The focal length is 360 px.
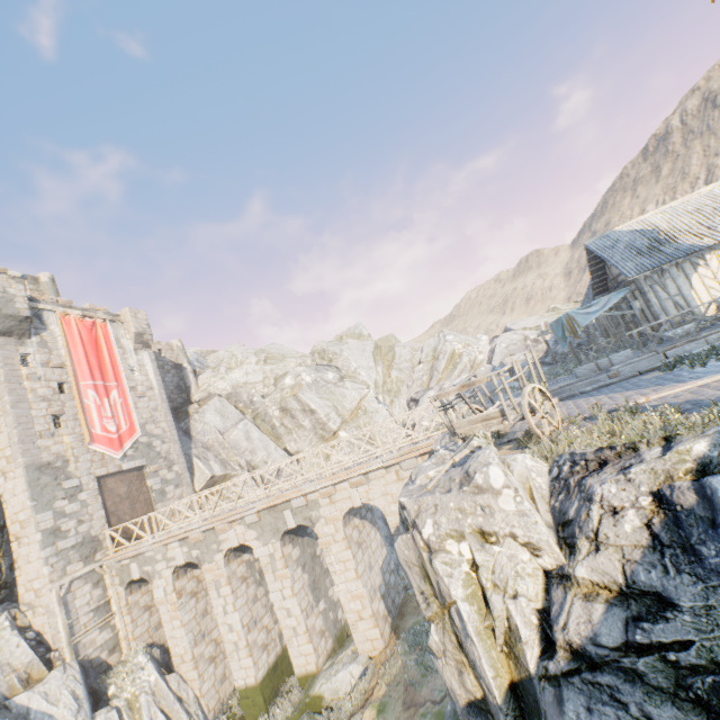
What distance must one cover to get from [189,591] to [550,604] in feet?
62.1

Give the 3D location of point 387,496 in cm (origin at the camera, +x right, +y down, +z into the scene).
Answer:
(107, 531, 1398)

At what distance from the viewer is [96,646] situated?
52.3ft

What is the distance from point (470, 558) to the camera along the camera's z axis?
4625 millimetres

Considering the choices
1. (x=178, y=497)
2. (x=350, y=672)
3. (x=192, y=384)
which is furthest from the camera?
(x=192, y=384)

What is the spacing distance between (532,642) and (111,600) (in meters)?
21.0

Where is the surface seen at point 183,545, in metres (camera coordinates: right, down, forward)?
(-8.09, 8.51, 16.55)

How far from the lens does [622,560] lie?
3.34 m

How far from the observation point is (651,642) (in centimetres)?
292

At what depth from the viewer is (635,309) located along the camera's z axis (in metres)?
18.2

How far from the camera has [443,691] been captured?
10.4 meters

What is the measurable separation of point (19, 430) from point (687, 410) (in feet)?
78.1

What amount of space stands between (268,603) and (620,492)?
1866 cm

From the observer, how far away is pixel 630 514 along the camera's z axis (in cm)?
349

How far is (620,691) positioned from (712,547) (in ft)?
4.61

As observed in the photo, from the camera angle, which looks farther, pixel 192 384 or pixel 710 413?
pixel 192 384

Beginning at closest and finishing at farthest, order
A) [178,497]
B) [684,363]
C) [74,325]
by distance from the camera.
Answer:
[684,363]
[74,325]
[178,497]

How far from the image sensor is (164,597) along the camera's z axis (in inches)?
655

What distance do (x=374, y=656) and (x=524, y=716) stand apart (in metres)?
12.5

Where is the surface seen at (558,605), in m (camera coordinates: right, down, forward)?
(1.99, 2.46, 3.60)

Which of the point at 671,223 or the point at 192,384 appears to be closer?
the point at 671,223

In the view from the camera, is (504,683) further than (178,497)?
No

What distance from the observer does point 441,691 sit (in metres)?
10.4
